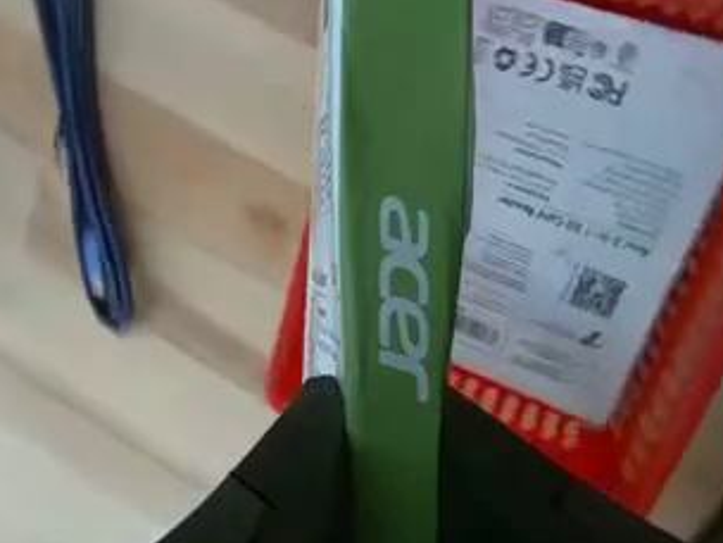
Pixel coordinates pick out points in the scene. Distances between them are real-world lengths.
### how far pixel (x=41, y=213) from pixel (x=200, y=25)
roughly 11.2 centimeters

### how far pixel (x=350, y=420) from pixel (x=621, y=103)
roughly 18.1 centimeters

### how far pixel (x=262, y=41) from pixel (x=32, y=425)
roughly 21.4 centimeters

